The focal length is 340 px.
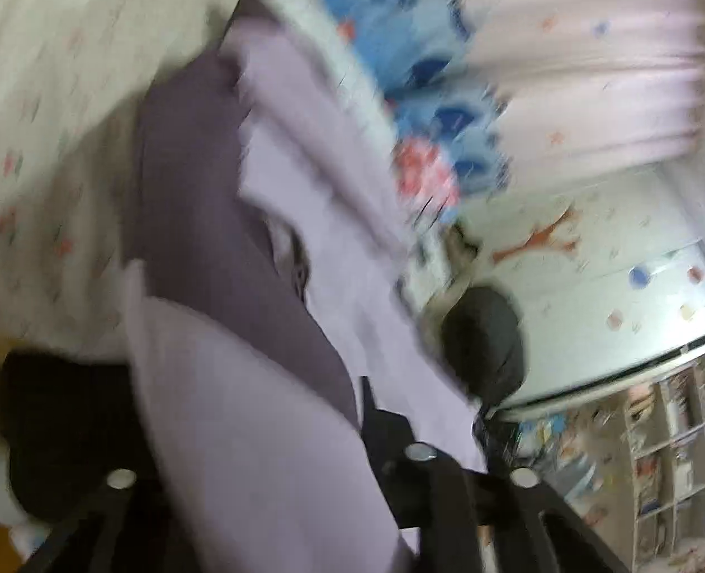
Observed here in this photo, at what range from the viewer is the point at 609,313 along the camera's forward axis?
158.7cm

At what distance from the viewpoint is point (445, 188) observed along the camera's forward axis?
1.476 metres

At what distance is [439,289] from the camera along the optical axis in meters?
1.303

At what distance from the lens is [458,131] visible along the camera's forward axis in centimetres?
137.1

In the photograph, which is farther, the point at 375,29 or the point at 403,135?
the point at 403,135

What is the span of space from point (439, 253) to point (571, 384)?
1073 mm

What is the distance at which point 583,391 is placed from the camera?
151.2 cm

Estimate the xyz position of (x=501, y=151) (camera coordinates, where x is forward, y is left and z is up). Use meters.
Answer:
(1.629, -0.808, 0.721)

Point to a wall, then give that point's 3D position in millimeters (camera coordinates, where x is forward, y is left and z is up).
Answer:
(601, 276), at (1683, -1509, 81)

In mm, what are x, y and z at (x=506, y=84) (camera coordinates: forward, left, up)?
(1173, -669, 856)

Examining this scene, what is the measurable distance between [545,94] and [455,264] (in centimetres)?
94.1

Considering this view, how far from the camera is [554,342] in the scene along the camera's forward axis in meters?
1.706

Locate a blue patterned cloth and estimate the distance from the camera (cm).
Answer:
(434, 86), 130.2 cm

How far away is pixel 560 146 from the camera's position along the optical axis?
1.546 metres

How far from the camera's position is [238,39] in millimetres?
297

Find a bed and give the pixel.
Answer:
(14, 153)

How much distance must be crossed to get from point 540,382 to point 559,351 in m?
0.203

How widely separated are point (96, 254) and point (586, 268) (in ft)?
7.374

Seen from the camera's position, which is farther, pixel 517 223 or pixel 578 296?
pixel 517 223

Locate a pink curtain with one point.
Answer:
(590, 41)
